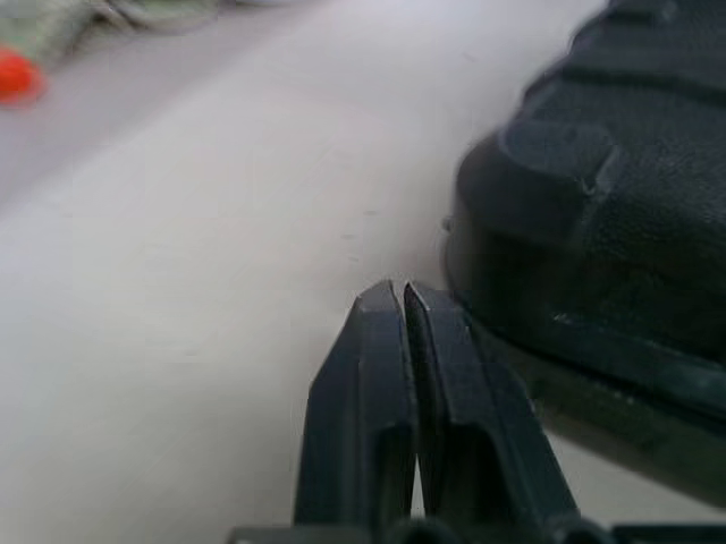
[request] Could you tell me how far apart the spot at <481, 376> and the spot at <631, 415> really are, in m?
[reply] 0.054 meters
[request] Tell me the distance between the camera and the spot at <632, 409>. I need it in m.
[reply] 0.095 meters
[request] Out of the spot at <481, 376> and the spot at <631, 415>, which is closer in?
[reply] the spot at <481, 376>
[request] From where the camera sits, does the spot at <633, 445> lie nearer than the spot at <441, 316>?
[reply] nope
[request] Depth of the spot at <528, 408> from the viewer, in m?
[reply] 0.062 meters
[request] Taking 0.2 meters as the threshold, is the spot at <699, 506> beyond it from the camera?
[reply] nope
